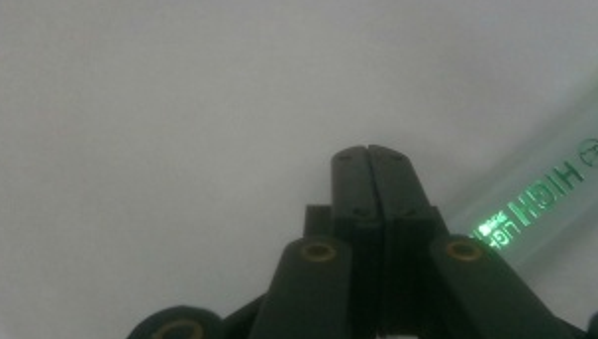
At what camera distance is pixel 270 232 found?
121 mm

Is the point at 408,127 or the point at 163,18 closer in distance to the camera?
the point at 408,127

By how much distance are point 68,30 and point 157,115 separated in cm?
4.8

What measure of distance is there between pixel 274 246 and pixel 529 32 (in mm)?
97

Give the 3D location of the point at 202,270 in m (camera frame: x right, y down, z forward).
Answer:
(-0.026, 0.028, 0.122)

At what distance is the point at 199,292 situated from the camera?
12.0 centimetres

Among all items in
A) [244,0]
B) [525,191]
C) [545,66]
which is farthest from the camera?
[244,0]

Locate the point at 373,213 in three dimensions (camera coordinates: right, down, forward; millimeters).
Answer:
(13, 8, 76)

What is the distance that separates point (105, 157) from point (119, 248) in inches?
1.12

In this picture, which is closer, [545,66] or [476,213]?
[476,213]

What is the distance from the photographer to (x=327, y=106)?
12.6cm

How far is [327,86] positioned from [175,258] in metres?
0.066

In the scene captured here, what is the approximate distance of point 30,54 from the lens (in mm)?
148

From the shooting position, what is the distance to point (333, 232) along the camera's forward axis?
7.7 centimetres

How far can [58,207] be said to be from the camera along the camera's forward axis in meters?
0.134

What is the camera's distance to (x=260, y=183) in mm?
125

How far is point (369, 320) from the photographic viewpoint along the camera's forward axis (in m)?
0.076
